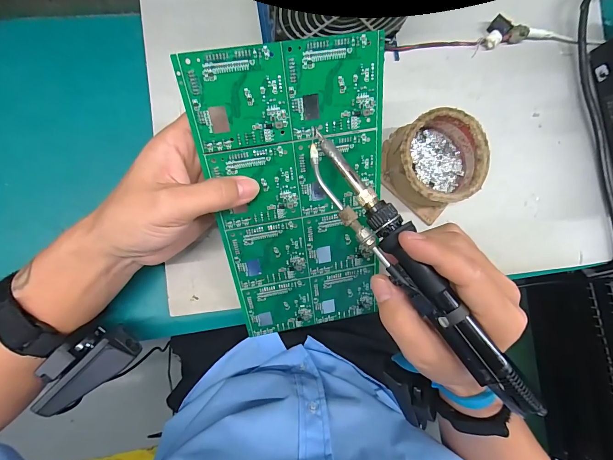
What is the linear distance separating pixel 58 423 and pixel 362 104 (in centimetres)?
119.3

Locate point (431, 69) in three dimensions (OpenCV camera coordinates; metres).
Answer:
(0.129, -0.166, 0.325)

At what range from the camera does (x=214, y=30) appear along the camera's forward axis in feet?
1.009

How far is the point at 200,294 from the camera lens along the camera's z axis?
0.291 metres

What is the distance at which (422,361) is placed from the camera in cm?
20.3

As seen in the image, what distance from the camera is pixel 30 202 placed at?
11.47 inches

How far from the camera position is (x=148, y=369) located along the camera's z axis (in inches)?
41.50

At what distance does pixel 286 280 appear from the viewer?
0.906ft

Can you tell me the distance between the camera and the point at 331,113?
0.697 ft

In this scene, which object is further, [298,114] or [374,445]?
[374,445]

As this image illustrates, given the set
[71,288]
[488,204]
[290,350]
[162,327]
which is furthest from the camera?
[290,350]

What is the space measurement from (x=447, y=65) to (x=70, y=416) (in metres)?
1.235

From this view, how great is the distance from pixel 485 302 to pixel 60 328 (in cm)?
28.7

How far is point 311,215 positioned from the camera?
24.9 centimetres

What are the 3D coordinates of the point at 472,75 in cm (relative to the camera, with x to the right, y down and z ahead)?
(17.7, -16.3, 33.4)

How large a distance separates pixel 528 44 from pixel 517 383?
13.67 inches

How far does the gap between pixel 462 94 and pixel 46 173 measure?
41.7 cm

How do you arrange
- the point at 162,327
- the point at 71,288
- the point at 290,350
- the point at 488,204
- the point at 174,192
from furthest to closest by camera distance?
the point at 290,350
the point at 488,204
the point at 162,327
the point at 71,288
the point at 174,192

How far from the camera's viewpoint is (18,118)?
0.278m

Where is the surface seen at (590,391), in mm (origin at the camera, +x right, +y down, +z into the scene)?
(492, 279, 545)

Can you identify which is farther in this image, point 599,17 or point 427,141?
point 599,17

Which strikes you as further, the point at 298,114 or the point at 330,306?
the point at 330,306

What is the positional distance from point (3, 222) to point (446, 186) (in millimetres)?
415
